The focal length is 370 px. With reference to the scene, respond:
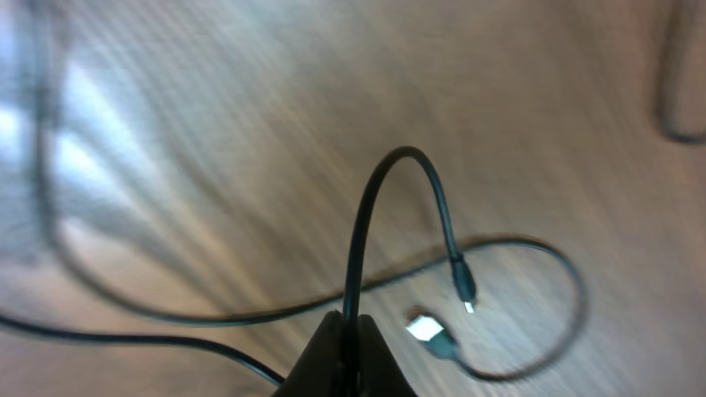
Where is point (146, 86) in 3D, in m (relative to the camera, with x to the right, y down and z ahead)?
(-0.081, -0.044, 0.142)

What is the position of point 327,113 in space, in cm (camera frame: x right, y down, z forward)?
(-1.1, -3.5, 15.4)

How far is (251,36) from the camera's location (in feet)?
0.460

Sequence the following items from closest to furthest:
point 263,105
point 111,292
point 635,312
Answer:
1. point 263,105
2. point 111,292
3. point 635,312

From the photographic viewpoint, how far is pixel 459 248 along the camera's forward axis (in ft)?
0.603

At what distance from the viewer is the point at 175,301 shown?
178 millimetres

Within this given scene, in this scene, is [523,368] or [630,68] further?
[523,368]

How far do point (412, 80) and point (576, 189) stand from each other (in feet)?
0.327

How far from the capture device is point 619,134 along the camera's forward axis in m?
0.171

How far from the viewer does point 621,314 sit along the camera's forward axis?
21.2 centimetres

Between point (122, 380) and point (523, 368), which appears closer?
point (122, 380)

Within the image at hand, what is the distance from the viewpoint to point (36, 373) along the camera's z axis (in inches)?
7.27

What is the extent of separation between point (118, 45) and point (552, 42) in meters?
0.173

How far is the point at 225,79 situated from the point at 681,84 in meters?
0.201

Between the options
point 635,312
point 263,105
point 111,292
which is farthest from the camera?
point 635,312

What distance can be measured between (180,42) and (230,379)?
0.169 metres

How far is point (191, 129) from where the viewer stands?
0.150 meters

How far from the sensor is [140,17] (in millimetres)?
134

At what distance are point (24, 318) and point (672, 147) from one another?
1.060 ft

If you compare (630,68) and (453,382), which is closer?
(630,68)

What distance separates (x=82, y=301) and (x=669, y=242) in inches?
11.96

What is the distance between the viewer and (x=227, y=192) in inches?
6.35

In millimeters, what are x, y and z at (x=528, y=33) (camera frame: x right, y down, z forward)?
(73, -68, 151)
